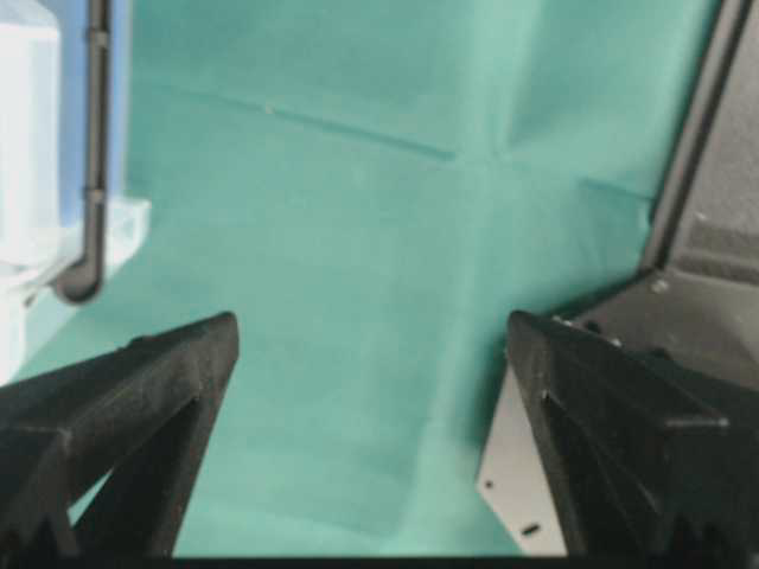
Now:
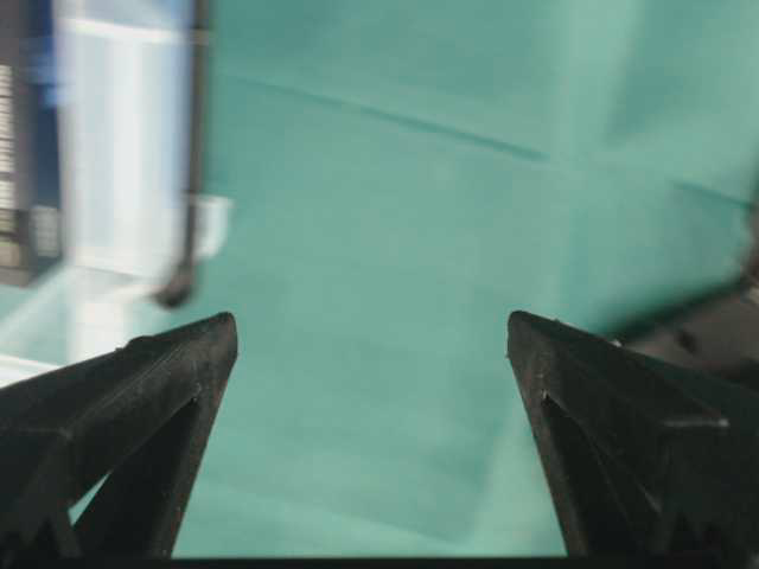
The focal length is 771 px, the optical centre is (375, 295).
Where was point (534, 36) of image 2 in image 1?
[440, 40]
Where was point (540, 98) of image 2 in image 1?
[448, 100]
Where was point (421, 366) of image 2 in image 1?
[345, 364]
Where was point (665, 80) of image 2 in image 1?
[566, 81]
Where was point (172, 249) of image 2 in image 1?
[80, 246]
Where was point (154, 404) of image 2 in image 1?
on the gripper
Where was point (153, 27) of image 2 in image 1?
[42, 25]
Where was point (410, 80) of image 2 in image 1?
[323, 83]
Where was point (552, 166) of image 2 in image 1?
[462, 166]
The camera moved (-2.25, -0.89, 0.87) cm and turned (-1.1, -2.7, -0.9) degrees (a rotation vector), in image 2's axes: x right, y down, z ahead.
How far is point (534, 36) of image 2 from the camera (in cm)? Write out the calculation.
In image 1: (440, 40)
Lens distortion: small
With the camera's turn undone = (440, 40) rotated by (1.1, 2.7, 0.9) degrees = (481, 23)
Disparity in x = 481 - 534 = -53 px
Pixels from centre = 481 - 375 = 106 px
Depth = (focal length * move right - pixels from centre * move ahead) / disparity = (771 * (-2.25) - 106 * 0.87) / (-53) = (-1734.75 - 92.22) / (-53) = -1826.97 / (-53) = 34.5 cm
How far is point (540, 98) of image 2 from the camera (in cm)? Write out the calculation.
In image 1: (448, 100)
Lens distortion: small
With the camera's turn undone = (448, 100) rotated by (1.1, 2.7, 0.9) degrees = (489, 84)
Disparity in x = 489 - 540 = -51 px
Pixels from centre = 489 - 375 = 114 px
Depth = (focal length * move right - pixels from centre * move ahead) / disparity = (771 * (-2.25) - 114 * 0.87) / (-51) = (-1734.75 - 99.18) / (-51) = -1833.93 / (-51) = 36.0 cm
